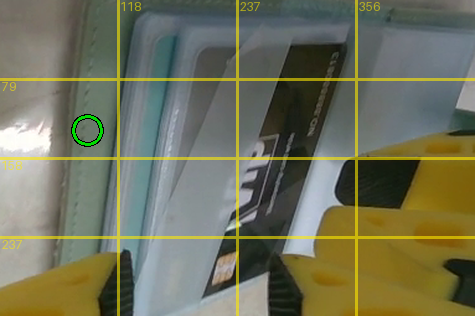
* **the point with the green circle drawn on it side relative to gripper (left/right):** left
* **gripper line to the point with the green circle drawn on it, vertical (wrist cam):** up by 0.5 in
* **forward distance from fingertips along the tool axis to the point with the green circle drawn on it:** 1.3 in
